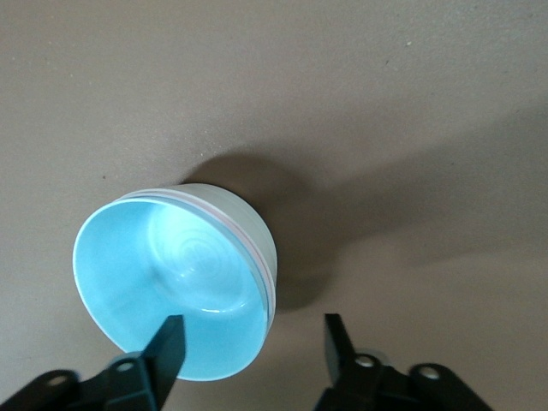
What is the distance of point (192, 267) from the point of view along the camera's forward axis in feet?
0.735

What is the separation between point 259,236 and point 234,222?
0.021m

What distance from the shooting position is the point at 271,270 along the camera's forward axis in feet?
0.593

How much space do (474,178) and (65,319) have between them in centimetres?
34.5

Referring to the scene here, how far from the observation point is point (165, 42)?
19.1 cm

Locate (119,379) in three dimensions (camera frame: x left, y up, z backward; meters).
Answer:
(0.050, -0.055, -0.104)

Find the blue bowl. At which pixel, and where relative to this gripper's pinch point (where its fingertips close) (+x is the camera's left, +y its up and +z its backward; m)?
(171, 275), offset (0.061, 0.013, -0.064)

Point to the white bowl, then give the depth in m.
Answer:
[242, 212], 0.186 m

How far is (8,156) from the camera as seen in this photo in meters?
0.249

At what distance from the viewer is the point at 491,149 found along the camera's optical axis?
0.168 meters

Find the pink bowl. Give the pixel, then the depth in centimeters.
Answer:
(244, 235), 16.4 centimeters

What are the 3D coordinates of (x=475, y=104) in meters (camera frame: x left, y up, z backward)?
(-0.099, 0.051, -0.162)

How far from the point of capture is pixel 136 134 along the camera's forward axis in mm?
215

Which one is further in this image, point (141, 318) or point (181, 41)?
point (141, 318)

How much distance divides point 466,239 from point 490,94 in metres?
0.078

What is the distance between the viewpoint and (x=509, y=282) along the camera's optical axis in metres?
0.190

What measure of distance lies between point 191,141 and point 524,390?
26.6cm

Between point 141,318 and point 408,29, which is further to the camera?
point 141,318

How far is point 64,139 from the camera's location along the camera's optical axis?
231 mm

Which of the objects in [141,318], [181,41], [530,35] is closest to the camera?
[530,35]
